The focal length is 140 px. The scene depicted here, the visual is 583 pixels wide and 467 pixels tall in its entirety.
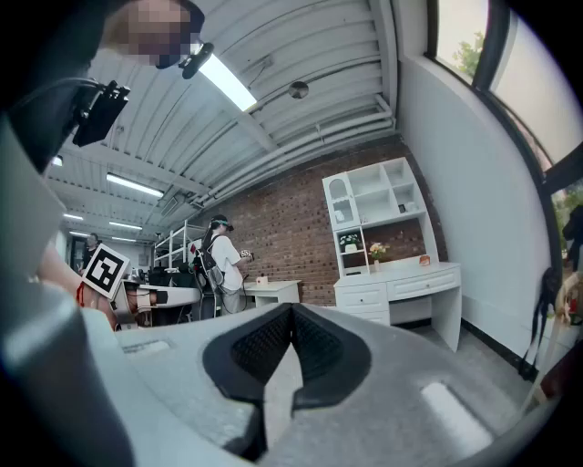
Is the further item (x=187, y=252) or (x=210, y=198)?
(x=210, y=198)

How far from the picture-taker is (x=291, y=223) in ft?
6.729

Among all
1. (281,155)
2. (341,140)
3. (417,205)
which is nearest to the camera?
(417,205)

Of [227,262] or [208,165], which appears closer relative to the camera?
[227,262]

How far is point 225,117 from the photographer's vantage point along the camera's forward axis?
142.9cm

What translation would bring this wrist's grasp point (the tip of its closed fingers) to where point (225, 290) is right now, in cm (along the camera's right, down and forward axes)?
(-64.6, 47.7, 111.0)

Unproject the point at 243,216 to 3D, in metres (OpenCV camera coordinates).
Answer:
(-0.930, -0.370, 2.532)

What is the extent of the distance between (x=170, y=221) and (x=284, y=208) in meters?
3.901

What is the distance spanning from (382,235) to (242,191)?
255.8 cm

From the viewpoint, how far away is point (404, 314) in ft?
2.578

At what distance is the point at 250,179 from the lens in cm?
234.3

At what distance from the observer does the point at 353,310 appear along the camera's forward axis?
3.070 ft

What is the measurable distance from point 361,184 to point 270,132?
5.140ft

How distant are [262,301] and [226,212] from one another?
2.141m

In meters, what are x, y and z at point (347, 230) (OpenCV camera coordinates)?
(0.579, -0.060, 1.391)

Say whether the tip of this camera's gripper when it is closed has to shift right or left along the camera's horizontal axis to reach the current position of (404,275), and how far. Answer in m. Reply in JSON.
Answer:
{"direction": "right", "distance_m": 0.878}

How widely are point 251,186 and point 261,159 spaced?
0.764 meters

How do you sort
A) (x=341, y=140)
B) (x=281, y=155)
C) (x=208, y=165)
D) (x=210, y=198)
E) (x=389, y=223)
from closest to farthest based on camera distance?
(x=389, y=223) → (x=341, y=140) → (x=281, y=155) → (x=208, y=165) → (x=210, y=198)

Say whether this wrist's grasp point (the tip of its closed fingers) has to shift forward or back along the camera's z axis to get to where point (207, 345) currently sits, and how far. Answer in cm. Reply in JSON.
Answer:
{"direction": "back", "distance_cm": 5.9}

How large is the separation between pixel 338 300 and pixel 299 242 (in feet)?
3.522

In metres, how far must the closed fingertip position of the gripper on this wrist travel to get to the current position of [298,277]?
1.852

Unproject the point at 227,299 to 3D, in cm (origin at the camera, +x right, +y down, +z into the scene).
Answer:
(-63.9, 62.3, 121.0)

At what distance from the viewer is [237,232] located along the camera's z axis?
254.9 centimetres

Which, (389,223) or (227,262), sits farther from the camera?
(389,223)

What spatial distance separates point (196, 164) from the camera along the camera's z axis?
2.134 m

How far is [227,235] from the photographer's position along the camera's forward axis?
268.2 centimetres

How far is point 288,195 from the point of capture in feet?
7.045
